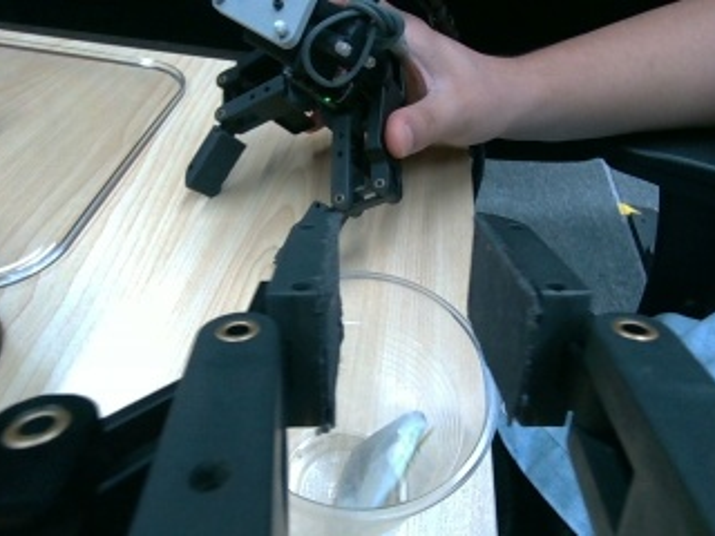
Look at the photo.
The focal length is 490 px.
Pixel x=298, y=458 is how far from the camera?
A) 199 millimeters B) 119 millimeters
A

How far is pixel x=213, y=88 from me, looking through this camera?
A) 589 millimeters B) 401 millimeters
B

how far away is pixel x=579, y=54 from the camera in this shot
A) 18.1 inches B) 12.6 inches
B

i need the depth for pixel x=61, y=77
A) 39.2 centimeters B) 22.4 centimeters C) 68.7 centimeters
A

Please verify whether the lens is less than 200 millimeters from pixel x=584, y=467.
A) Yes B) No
A

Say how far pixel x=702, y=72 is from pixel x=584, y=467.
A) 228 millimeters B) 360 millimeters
B

